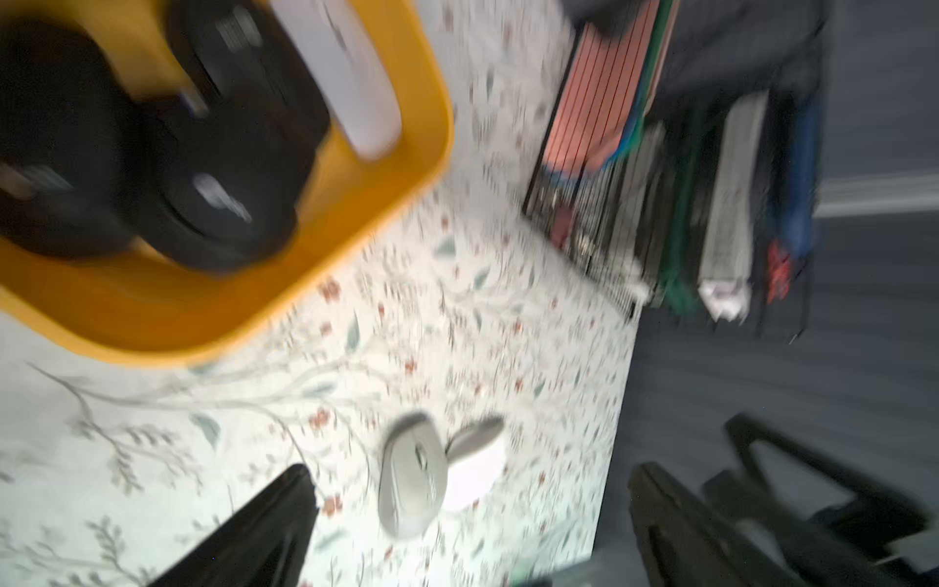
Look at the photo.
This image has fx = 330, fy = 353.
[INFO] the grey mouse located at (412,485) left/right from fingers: 0.050 metres to the left
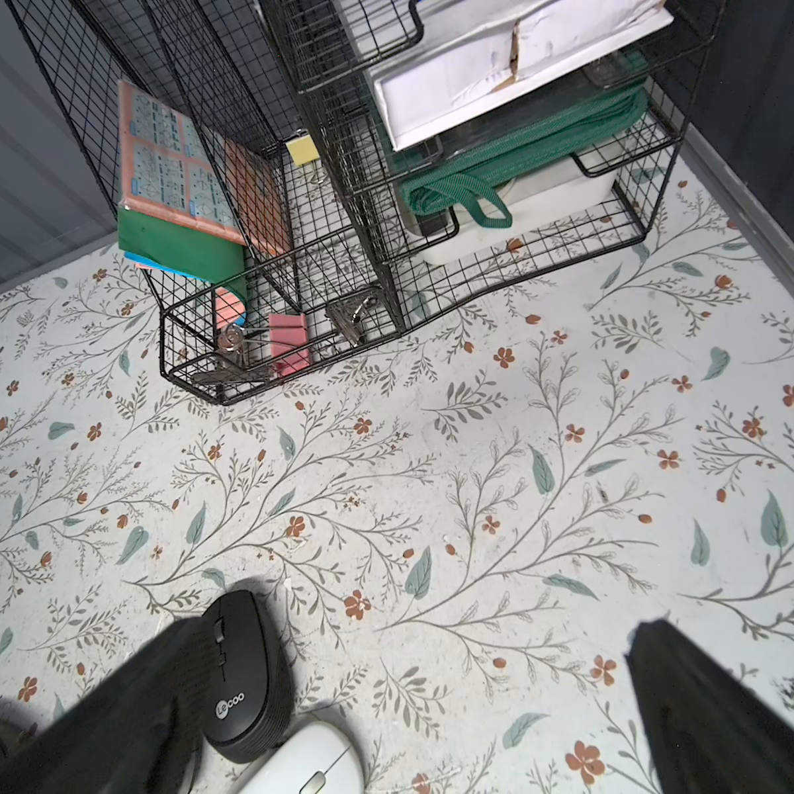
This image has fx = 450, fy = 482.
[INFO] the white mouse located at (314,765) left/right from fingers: 0.070 metres to the left
